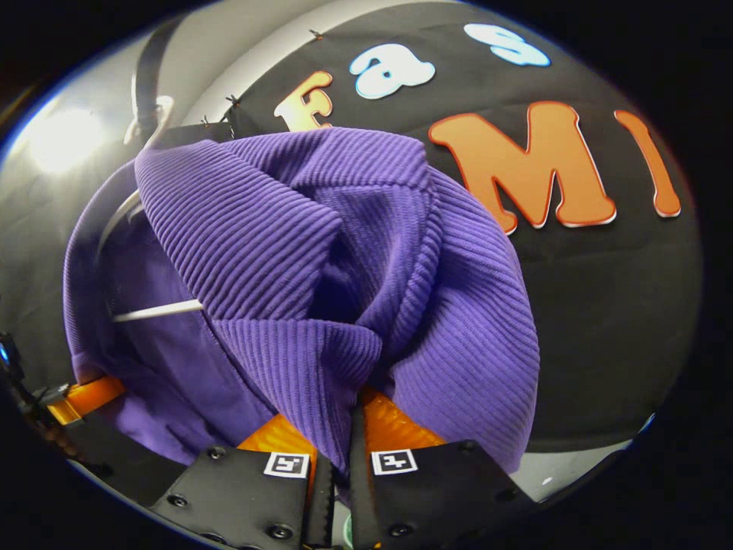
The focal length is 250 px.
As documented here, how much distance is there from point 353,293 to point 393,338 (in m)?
0.029

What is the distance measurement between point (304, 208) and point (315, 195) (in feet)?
0.041

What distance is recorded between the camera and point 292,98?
0.619m

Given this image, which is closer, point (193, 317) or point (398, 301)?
point (398, 301)

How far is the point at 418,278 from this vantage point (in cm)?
9.4

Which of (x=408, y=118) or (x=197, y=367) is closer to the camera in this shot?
(x=197, y=367)

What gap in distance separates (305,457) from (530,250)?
58.3 cm

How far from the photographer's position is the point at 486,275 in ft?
0.297

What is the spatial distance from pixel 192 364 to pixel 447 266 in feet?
0.686

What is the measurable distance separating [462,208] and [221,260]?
0.328 ft

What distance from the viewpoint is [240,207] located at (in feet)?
0.286

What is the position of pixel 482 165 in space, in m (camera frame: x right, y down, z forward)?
(0.263, -0.273, 0.450)

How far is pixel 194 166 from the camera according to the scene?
0.085 metres

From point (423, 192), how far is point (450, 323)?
0.199 feet

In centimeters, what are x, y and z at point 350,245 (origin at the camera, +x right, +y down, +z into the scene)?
(-0.7, -1.4, 10.4)

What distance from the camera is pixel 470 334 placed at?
0.091 m

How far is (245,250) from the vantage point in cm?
8.5

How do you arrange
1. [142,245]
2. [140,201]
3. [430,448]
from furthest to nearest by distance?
[142,245], [140,201], [430,448]

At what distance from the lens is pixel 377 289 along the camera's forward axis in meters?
0.107

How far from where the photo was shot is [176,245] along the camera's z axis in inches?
2.99

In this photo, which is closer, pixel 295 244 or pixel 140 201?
pixel 295 244

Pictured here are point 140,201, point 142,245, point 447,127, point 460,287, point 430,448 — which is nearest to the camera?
point 430,448

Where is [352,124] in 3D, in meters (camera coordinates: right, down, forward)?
(-0.025, -0.481, 0.570)
